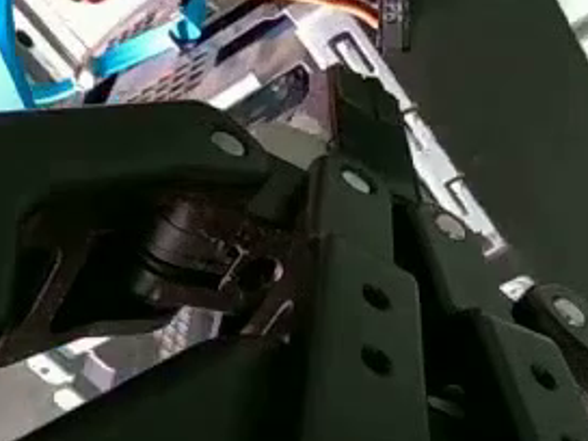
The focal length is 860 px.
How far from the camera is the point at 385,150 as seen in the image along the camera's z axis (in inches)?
5.65

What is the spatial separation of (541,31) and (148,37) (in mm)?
141

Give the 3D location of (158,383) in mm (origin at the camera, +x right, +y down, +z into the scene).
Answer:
(-13, 15, 80)

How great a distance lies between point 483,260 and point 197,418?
0.061 metres

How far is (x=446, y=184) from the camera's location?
204 mm

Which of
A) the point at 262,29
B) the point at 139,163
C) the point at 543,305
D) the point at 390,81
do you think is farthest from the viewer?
the point at 262,29

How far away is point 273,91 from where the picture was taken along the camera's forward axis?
0.700 feet

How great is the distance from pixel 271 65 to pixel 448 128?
0.051 meters

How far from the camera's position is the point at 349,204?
11.7 cm

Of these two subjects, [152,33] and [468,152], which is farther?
[152,33]

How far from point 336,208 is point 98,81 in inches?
7.74

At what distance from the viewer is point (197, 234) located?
0.368 ft

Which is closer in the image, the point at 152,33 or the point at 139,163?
the point at 139,163

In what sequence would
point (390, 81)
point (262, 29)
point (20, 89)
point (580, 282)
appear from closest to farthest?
point (20, 89), point (390, 81), point (580, 282), point (262, 29)

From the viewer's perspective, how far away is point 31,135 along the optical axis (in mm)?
95

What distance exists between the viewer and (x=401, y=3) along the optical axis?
162mm

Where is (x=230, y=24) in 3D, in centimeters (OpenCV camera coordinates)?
(-1.9, -6.0, 25.8)

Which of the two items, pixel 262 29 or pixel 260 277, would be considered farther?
pixel 262 29

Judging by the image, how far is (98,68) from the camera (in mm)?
289

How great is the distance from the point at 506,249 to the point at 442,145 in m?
0.037

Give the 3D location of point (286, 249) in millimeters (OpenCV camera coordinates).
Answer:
(-1, 4, 117)

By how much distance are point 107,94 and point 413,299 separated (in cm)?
21.1

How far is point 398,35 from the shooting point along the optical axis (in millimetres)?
168
